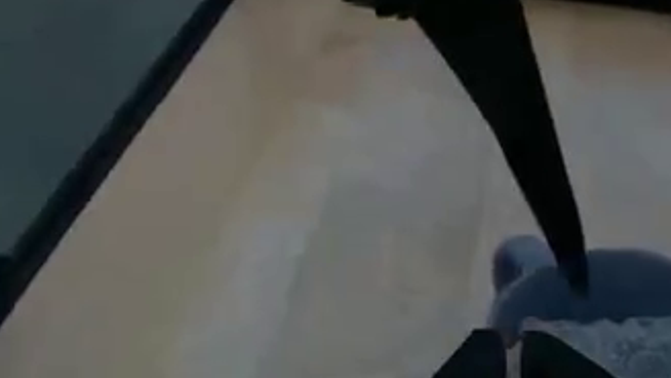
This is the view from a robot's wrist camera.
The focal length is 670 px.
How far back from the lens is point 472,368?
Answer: about 0.083 meters
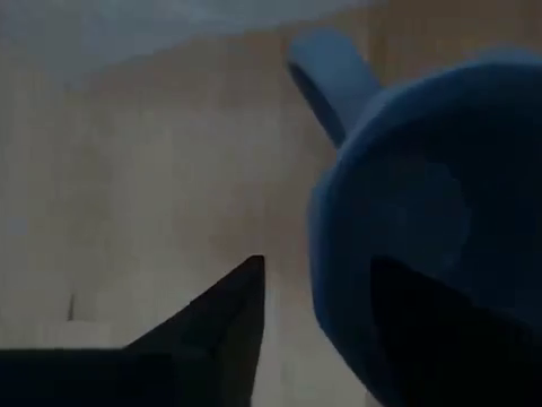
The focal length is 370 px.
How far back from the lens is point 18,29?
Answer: about 0.191 meters
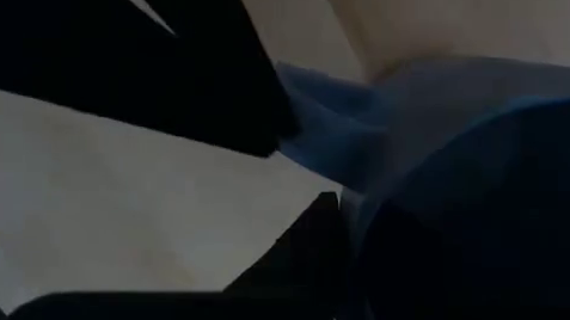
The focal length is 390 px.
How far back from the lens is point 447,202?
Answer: about 0.139 meters
